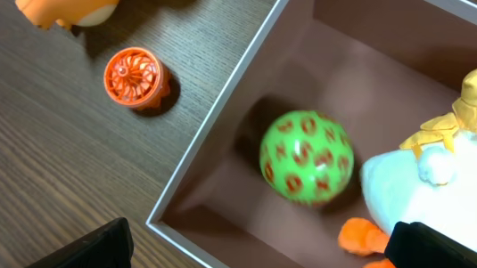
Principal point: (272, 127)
**Suppose the fingertips of the gripper sit at the origin. Along the camera axes, x right, y down, z forward, where is the white duck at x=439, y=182, in millimeters?**
93, -4, 65

**from the fingertips to the green ball, what's the x, y, z offset in millimeters? axes are x right, y down, z forward.**
21, -20, 82

